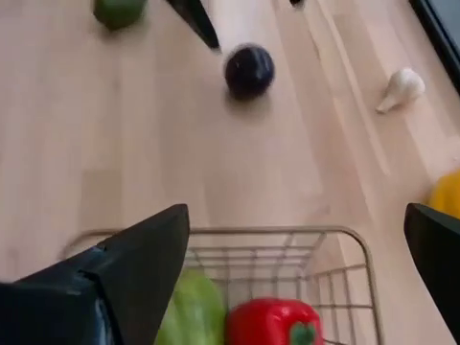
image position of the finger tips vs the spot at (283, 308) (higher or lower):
Higher.
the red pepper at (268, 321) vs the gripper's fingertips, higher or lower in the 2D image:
Lower.
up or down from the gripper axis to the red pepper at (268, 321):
Down.
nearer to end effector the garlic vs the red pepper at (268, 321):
The red pepper.
